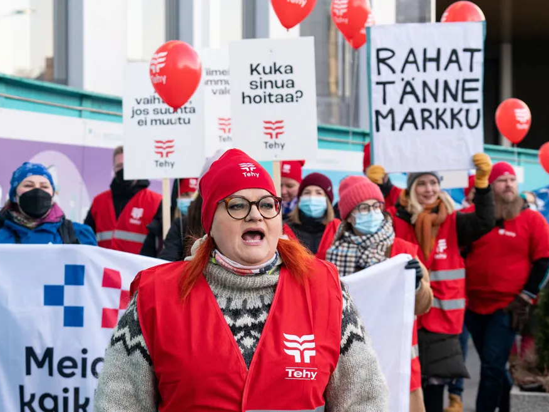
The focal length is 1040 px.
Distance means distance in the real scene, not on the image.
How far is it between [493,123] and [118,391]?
3552 centimetres

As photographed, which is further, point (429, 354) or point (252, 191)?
point (429, 354)

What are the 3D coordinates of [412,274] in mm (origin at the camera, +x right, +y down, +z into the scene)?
(718, 357, 5419)

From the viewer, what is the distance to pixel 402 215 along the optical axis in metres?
6.81

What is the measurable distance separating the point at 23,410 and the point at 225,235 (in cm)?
265

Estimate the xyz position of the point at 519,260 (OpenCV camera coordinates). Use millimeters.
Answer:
(1810, 405, 7679)

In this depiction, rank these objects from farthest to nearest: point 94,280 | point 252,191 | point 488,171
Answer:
point 488,171
point 94,280
point 252,191

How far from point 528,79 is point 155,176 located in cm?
3081

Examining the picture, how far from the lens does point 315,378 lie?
288cm

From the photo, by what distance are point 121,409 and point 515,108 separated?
1193 centimetres

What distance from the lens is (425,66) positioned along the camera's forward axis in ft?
23.2

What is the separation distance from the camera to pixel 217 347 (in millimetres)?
2849

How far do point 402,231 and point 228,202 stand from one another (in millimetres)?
3907

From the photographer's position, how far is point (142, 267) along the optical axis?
5.33 m

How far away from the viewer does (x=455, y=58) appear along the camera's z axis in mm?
7052

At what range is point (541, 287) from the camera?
7.62 meters

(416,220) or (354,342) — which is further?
(416,220)

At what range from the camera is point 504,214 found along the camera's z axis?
7.67 m

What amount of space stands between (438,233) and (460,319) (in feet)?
1.89

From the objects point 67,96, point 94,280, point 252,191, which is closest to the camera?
point 252,191

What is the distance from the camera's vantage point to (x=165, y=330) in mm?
2864

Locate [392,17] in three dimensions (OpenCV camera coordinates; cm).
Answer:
(215, -345, 1903)

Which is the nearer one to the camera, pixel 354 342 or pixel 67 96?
pixel 354 342
